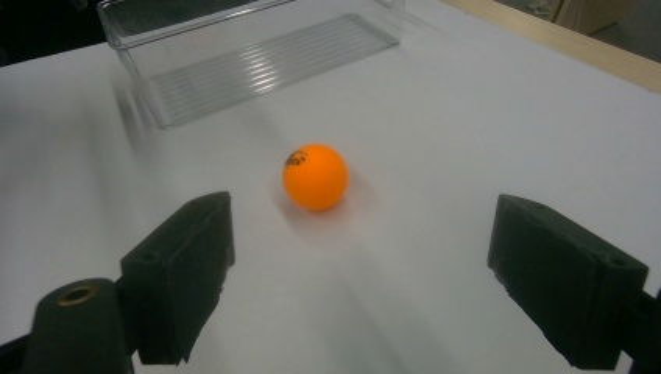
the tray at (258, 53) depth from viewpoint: 35.3 cm
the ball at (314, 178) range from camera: 19.3 cm
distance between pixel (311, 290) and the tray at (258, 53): 26.6 cm
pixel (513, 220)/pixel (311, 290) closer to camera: pixel (513, 220)
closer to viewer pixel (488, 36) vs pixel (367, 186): pixel (367, 186)
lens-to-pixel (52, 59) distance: 37.1 cm
